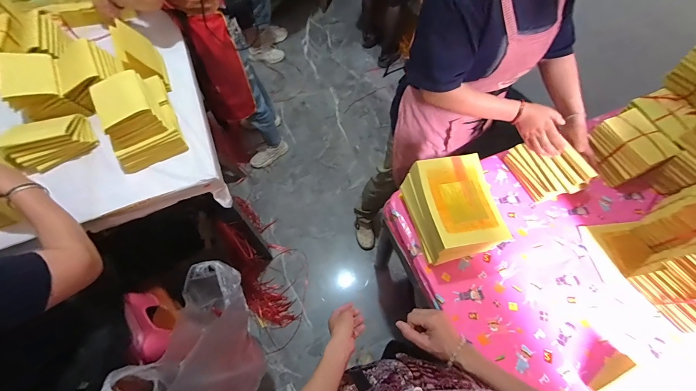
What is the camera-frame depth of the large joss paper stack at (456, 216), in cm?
77.6
